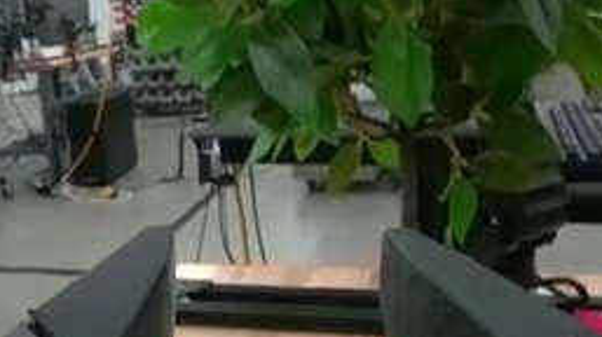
Q1. How far is point [378, 321] from where the picture was taken?
A1. about 0.898 m

Q2. How far is point [553, 324] from where the picture was taken?
A2. about 0.078 m

Q3. How far is point [207, 36] from where the picture was taken?
A3. about 0.307 m

Q4. How far is point [308, 321] from where the picture was taken?
A4. about 0.919 m

